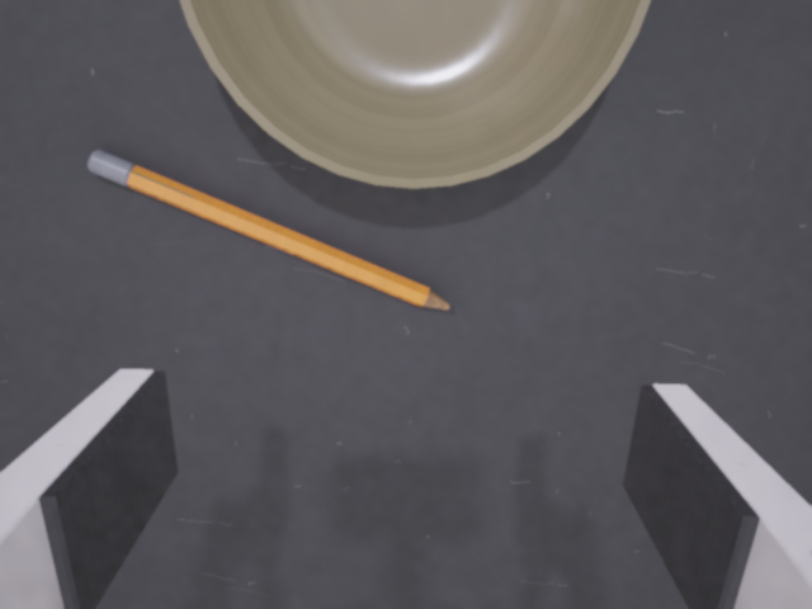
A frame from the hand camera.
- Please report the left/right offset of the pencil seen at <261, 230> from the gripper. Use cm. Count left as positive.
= 5.4
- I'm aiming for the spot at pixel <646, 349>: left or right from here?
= right
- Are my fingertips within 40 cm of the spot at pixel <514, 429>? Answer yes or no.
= yes
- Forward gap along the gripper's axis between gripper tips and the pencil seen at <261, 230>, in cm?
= 11.8
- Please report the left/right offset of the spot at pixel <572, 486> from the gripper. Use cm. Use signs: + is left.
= -7.8
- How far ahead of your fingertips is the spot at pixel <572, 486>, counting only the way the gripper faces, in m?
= 0.133
